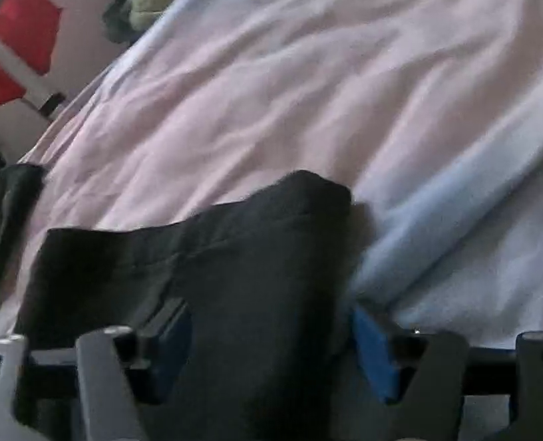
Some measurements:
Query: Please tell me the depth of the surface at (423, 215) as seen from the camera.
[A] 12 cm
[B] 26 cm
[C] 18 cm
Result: C
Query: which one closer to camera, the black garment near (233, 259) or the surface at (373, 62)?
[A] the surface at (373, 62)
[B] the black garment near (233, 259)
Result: B
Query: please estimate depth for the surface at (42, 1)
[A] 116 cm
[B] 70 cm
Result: A
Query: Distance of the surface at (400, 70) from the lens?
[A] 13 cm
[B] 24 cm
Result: B
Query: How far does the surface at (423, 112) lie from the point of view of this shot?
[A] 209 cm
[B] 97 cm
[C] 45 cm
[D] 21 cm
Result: D
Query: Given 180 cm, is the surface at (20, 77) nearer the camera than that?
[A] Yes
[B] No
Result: A
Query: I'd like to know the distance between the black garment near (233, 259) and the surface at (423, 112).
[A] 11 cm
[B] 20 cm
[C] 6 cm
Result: A
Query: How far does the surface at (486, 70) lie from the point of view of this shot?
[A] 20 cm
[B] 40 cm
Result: A
